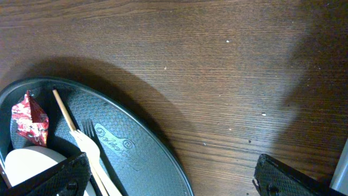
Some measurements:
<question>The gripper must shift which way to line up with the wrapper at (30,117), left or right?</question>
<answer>Left!</answer>
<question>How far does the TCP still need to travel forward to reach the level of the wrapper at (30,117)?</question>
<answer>About 14.5 cm, forward only.</answer>
